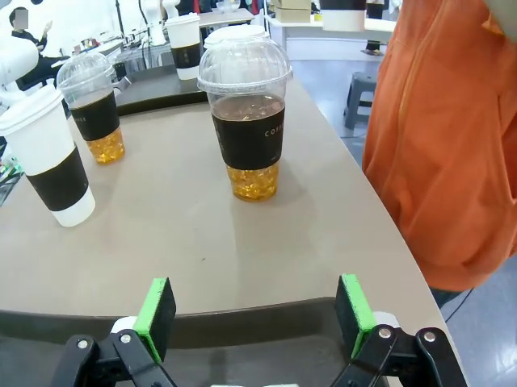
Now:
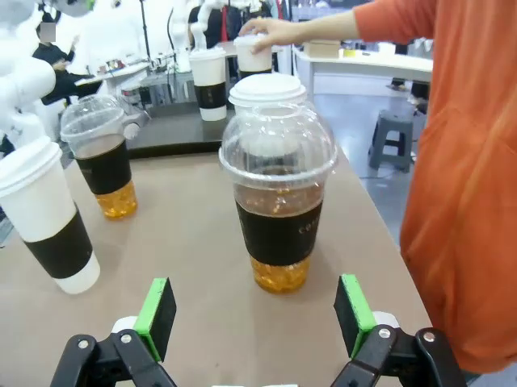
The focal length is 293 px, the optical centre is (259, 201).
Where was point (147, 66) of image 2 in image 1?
[121, 42]
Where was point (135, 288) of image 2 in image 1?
[127, 213]
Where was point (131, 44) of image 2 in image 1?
[104, 23]
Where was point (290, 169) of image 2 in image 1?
[254, 80]
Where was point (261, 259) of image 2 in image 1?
[236, 165]
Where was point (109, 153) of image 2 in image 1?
[100, 102]
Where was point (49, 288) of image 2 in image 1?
[48, 226]
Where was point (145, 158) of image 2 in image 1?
[129, 114]
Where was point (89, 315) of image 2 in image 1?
[86, 241]
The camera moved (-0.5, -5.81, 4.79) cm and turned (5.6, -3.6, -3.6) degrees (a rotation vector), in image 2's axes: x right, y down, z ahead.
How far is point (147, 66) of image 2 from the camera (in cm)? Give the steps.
Match in image 1: (121, 42)
Lens distortion: too large to triangulate
Estimated depth ≈ 222.8 cm
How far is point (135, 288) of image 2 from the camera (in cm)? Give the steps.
Match in image 1: (127, 213)
Lens distortion: too large to triangulate
Estimated depth ≈ 29.7 cm
